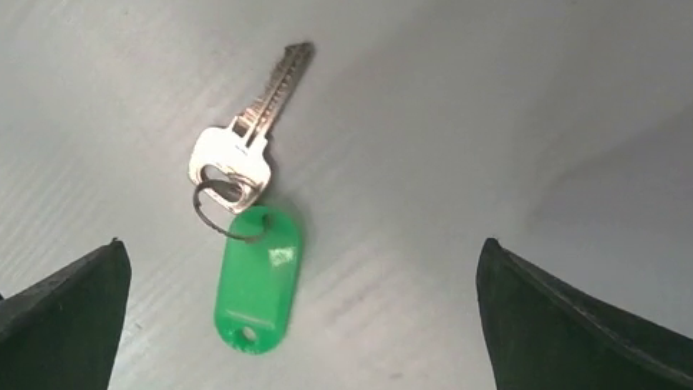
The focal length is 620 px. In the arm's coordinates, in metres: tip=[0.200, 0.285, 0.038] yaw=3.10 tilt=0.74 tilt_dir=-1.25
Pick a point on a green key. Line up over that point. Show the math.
Green key: at (258, 281)
Going straight down, the gripper lands at: (331, 230)
Error right in the image ≈ -0.019 m
Error up in the image ≈ -0.015 m
Image right, in the arm's axes = (cos(yaw), sin(yaw)) = (cos(3.10), sin(3.10)) = (-0.999, 0.042)
Image up, in the arm's axes = (-sin(yaw), cos(yaw)) = (-0.042, -0.999)
Move = error right × image right + error up × image up = -0.019 × (-0.999, 0.042) + (-0.015) × (-0.042, -0.999) = (0.020, 0.014) m
Goal = tip + move = (0.200, 0.285) + (0.020, 0.014) = (0.220, 0.299) m
Distance to move = √(0.020² + 0.014²) = 0.024 m
Lined up before moving (within 0.02 m)? 0.024 ≥ 0.02, so no
